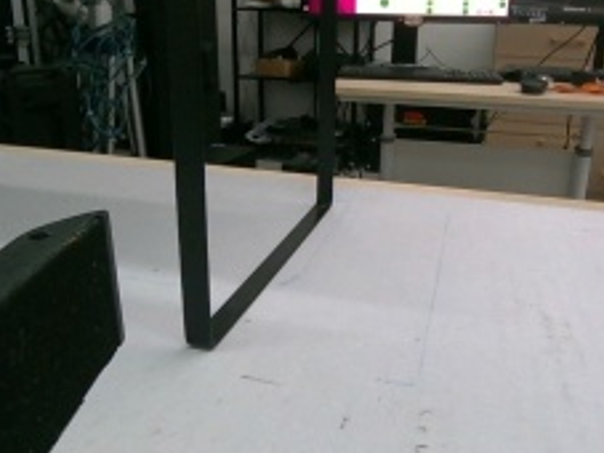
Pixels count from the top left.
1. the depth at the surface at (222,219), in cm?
around 39.8 cm
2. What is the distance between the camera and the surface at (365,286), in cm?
around 30.4 cm
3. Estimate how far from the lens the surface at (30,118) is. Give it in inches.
around 81.9 in
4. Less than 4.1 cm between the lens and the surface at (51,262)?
no
